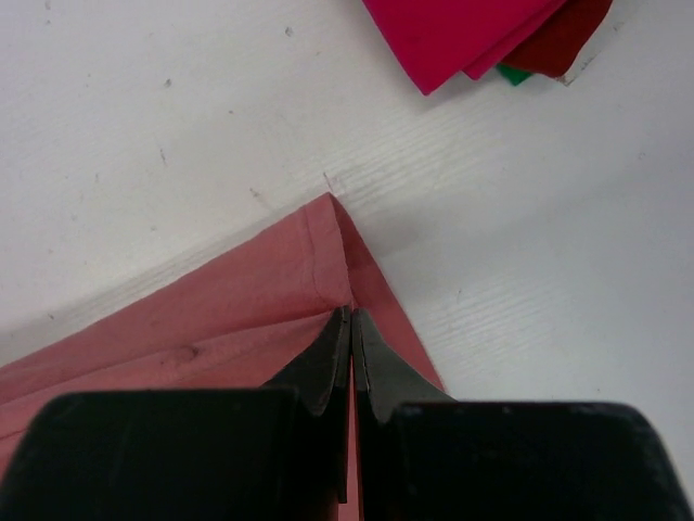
> How far into the scene is the surface at 506,410, counting from the camera (mm)?
Around 33 mm
> How far off is the surface at 22,282 from the surface at 203,67 (mm)?
Around 177 mm
> i need the depth for the surface at 22,282
I need it in mm.
Around 267 mm
